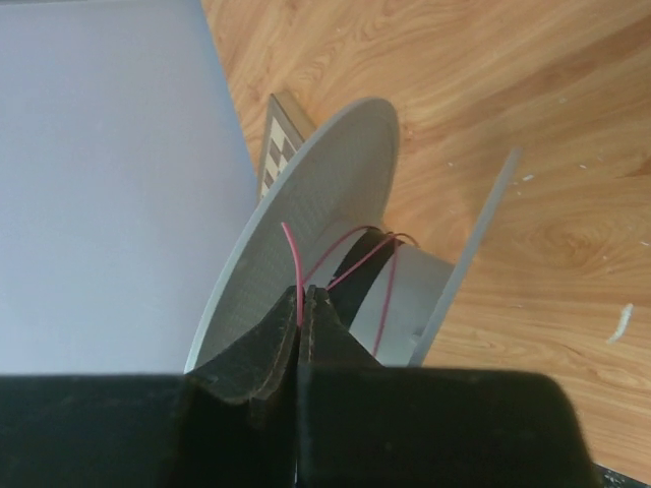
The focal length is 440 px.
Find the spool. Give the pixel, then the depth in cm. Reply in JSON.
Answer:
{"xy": [330, 203], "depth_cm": 19.1}

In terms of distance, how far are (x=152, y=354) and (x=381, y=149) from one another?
0.616 meters

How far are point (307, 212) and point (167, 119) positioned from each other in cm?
65.1

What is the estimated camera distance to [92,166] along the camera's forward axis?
0.684 metres

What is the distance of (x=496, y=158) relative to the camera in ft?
1.013

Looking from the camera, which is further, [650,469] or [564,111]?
[650,469]

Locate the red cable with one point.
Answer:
[299,283]

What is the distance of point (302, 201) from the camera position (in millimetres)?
168

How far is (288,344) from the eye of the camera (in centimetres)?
9.4

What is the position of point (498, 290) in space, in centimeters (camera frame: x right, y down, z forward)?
(13.6, 3.6, 34.4)

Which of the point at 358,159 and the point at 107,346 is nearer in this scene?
the point at 358,159

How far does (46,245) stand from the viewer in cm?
65.1

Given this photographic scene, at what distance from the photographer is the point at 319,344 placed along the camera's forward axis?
0.297 ft

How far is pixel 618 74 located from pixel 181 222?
0.647 meters

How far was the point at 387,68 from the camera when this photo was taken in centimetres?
37.9

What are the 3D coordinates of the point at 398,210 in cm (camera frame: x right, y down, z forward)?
(7.1, -3.2, 42.8)

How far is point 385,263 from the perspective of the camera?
0.208 m

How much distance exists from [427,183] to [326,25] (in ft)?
0.653

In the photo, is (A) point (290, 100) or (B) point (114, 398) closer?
(B) point (114, 398)
